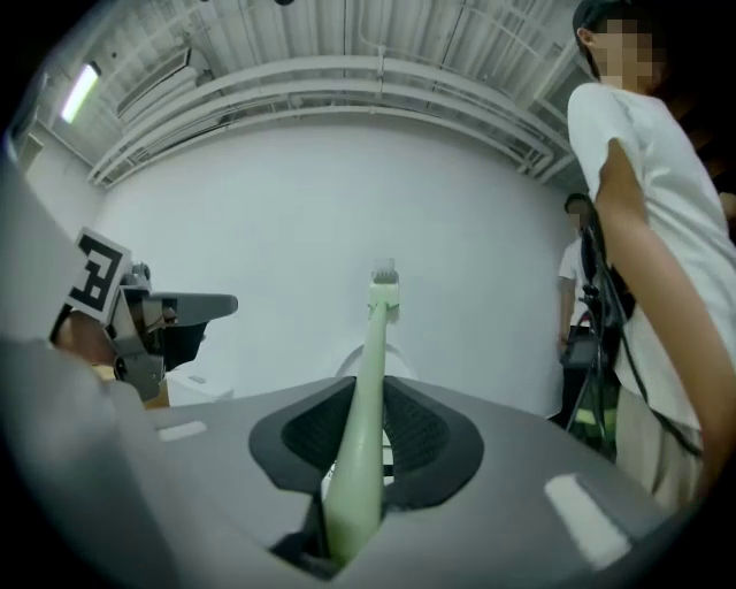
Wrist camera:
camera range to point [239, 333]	0.728 m.
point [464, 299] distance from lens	0.843 m.
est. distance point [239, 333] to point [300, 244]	0.543 m.
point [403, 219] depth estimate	0.893 m.
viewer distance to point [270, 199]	0.856 m.
